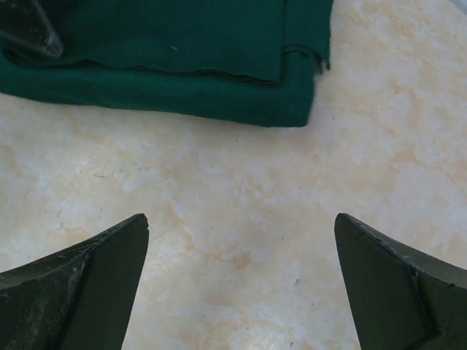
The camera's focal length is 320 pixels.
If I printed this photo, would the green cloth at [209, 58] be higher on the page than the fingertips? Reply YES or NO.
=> YES.
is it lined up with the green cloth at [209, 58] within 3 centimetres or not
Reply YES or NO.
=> NO.
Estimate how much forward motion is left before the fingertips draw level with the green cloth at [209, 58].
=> Approximately 8.0 inches.
